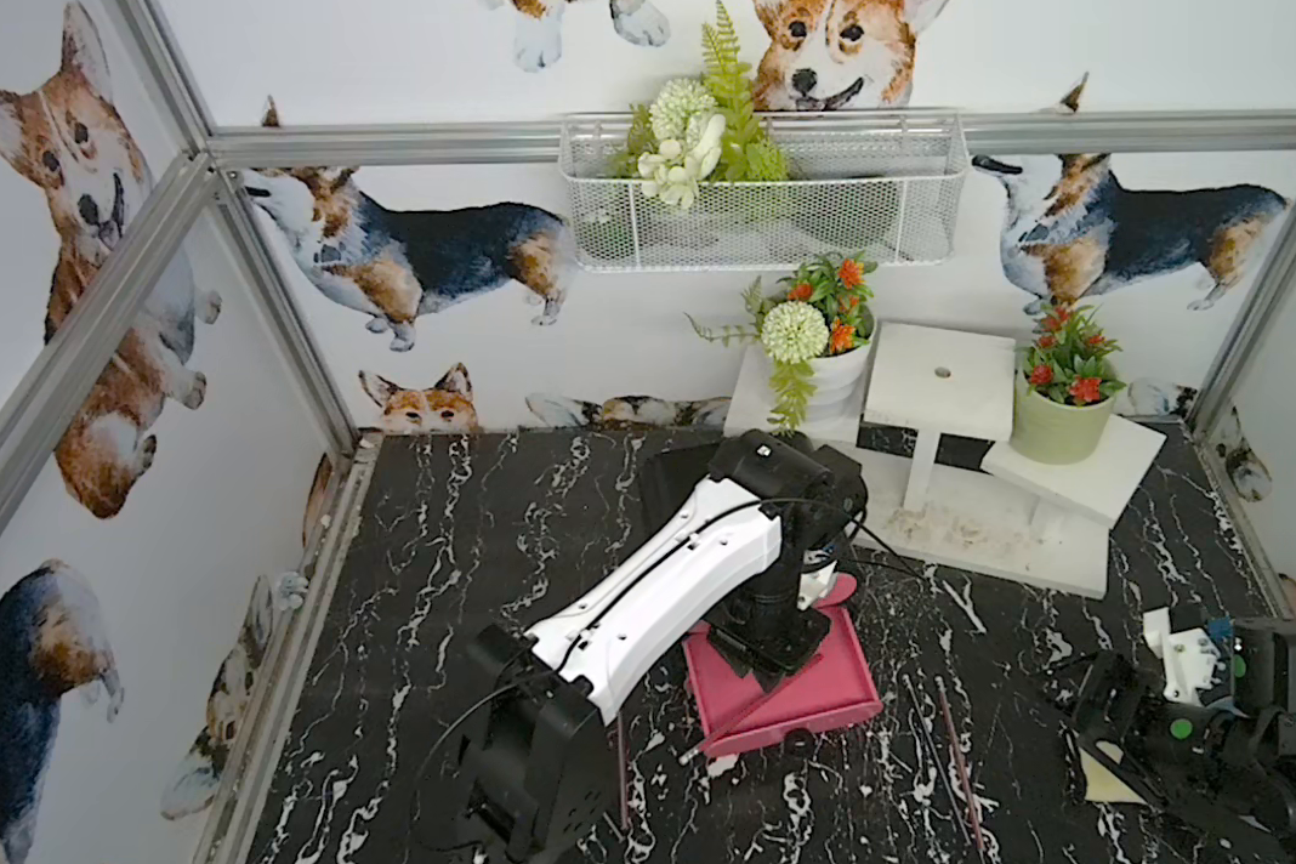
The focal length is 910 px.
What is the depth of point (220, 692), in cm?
97.6
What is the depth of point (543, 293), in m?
1.110
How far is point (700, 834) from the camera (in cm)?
88.8
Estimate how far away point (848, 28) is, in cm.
88.6
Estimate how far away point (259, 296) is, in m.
1.052
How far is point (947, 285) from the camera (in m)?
1.127
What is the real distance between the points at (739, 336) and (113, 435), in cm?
58.0
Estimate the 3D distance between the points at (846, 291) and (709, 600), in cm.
43.2
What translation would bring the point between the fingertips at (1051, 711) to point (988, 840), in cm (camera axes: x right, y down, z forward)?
-2.1, 15.2, 11.8
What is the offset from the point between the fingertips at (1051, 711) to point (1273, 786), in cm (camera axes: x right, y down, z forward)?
6.2, -0.2, -21.3
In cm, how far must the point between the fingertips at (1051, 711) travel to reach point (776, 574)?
27.6
